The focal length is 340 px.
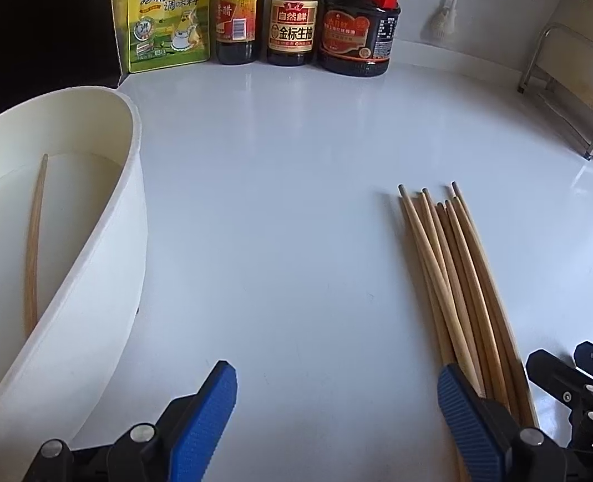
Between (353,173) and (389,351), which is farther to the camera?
(353,173)

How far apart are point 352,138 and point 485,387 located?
0.236m

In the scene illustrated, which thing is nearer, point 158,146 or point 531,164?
point 158,146

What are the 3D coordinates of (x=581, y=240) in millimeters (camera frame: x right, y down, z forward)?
(264, -9, 236)

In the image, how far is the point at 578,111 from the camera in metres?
0.405

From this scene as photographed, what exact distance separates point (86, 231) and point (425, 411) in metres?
0.220

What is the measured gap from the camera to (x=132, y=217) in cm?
14.1

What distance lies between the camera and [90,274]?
10.3 cm

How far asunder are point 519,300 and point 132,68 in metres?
0.552

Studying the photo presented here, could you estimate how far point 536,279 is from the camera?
20.3cm

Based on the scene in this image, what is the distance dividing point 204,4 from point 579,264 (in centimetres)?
54.7

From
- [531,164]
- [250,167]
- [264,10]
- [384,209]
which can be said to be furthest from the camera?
[264,10]

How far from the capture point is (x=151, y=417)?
13.8 centimetres

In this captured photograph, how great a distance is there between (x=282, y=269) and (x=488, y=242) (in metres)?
0.153

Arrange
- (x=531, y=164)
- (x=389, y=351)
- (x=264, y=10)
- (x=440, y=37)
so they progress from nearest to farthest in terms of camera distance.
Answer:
(x=389, y=351), (x=531, y=164), (x=264, y=10), (x=440, y=37)

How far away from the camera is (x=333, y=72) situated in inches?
16.43

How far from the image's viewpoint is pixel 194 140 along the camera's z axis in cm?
29.1

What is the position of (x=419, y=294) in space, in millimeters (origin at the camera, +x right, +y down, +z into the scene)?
(73, 31, 191)

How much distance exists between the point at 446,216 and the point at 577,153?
0.344m

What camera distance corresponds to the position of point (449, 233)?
220mm

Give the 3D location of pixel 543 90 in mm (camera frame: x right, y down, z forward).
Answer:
(445, -301, 466)

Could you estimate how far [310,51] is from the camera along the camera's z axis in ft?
1.373

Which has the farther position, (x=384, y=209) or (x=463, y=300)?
(x=384, y=209)
